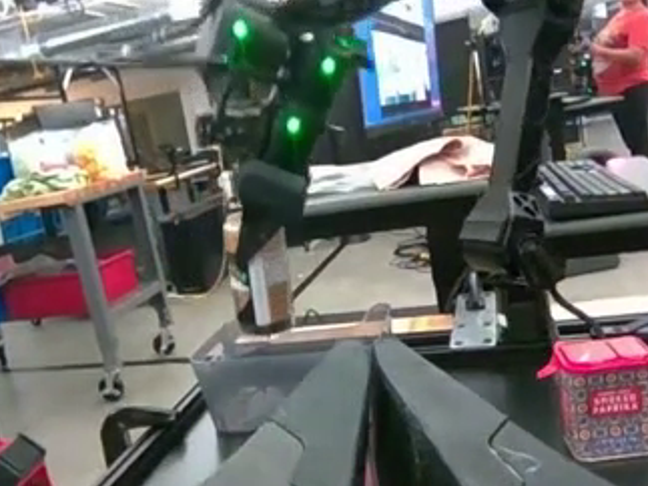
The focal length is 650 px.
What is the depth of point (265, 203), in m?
0.545
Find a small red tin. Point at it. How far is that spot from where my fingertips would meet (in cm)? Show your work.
Where the fingertips would meet: at (369, 365), depth: about 11.0 cm
Small red tin: at (604, 368), depth: about 48.0 cm
Forward = object depth - fingertip depth = 48.0 - 11.0 = 37.0 cm
Right of the fingertips: about 20.9 cm
Down from the fingertips: about 6.8 cm
Total distance = sqrt(forward^2 + right^2 + down^2) = sqrt(37.0^2 + 20.9^2 + 6.8^2) = 43.0 cm
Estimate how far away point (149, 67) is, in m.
5.055
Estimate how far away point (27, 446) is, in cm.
185.4
